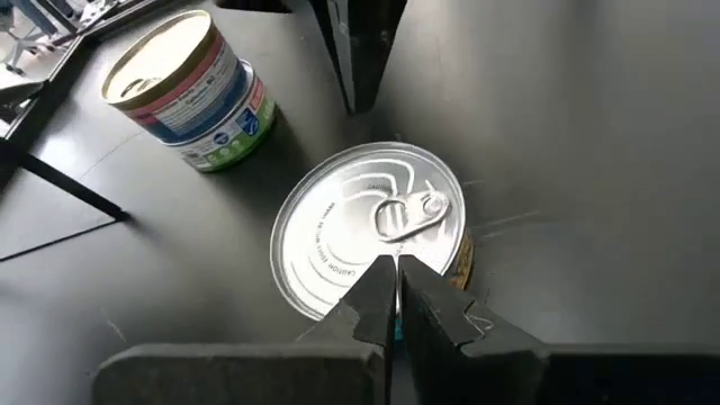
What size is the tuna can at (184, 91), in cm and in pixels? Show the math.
Physical span ≈ 10.9 cm
Opposite edges: (142, 38), (239, 158)
Apparent span = √((239 - 142)² + (158 - 38)²) = 154 px
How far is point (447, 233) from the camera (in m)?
0.134
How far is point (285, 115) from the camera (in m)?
0.273
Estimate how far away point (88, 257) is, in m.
0.267
